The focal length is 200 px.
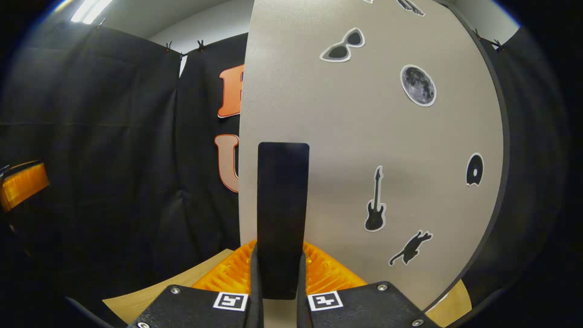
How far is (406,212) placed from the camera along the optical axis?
6.26 inches

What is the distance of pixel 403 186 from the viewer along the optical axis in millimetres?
159

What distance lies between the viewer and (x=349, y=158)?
0.162 meters

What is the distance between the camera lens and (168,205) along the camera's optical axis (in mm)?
815

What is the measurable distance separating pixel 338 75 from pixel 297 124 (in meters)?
0.065

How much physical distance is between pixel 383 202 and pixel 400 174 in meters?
0.032

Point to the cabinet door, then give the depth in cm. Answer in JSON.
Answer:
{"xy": [372, 132], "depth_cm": 15.9}

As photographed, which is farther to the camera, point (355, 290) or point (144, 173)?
point (144, 173)

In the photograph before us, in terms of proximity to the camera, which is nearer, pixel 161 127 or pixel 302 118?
pixel 302 118

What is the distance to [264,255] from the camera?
0.124 m

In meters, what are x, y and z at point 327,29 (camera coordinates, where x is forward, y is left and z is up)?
(0.153, -0.041, 0.157)

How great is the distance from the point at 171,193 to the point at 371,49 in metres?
0.972

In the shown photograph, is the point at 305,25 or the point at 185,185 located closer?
the point at 305,25

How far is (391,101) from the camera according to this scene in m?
0.155

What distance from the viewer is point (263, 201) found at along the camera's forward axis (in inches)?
5.01

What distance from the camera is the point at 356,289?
0.238 ft

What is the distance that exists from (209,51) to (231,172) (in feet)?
2.170

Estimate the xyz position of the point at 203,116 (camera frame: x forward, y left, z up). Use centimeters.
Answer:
(73.7, 36.9, 22.7)
